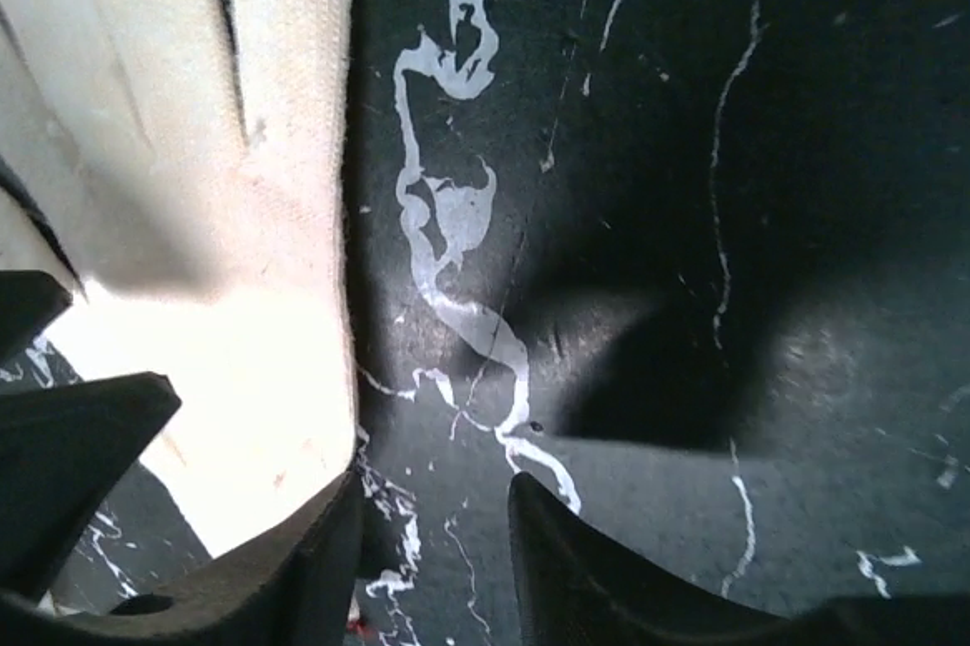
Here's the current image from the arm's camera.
The white glove, left or right of the fingertips, and how much? -> 6.1 cm to the left, roughly.
What's the remaining forward stroke to the white glove? -> 5.9 cm in the pointing direction.
